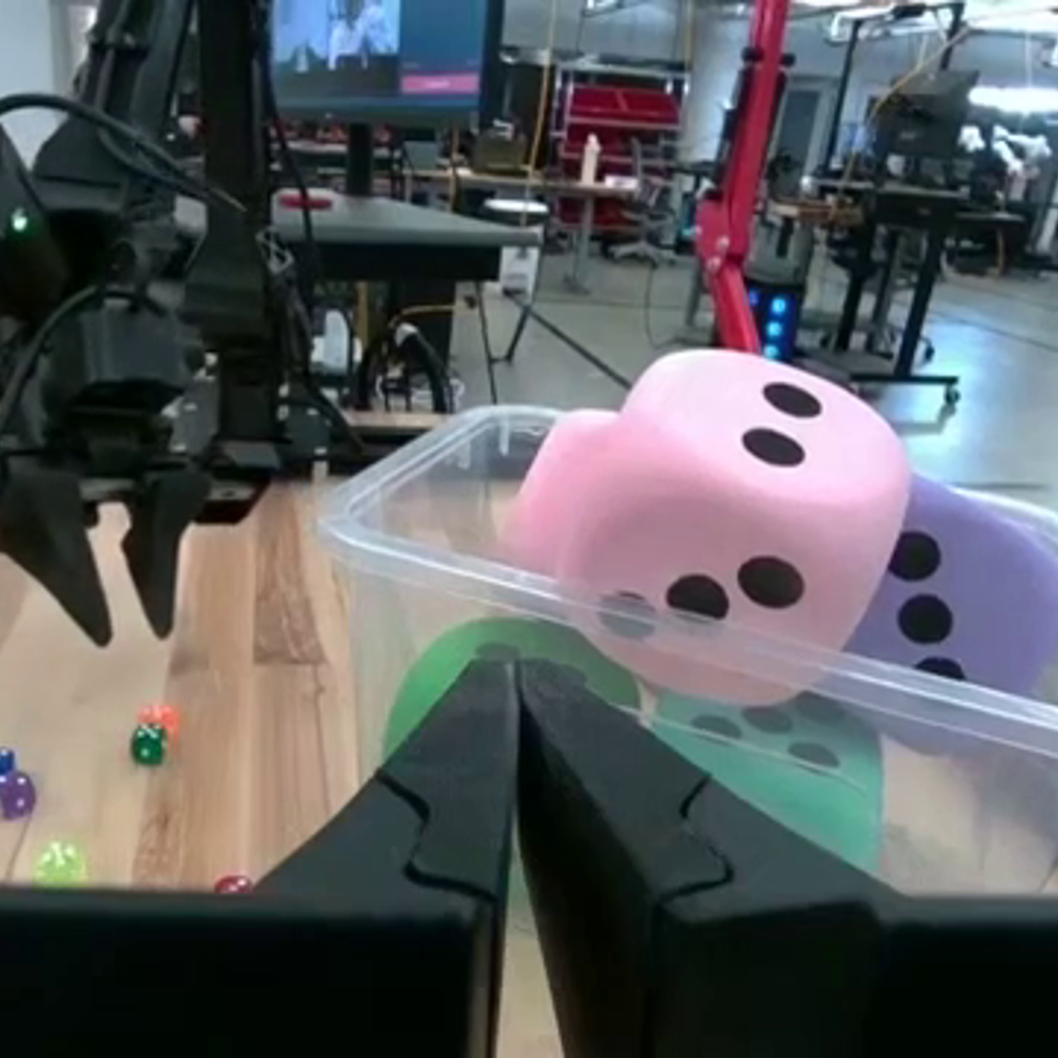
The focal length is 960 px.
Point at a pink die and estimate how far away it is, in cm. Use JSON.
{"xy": [709, 501], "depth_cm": 25.0}
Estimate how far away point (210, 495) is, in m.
0.458
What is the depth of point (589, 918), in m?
0.075
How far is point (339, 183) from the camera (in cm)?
160.4
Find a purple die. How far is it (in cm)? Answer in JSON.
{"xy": [971, 612], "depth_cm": 31.4}
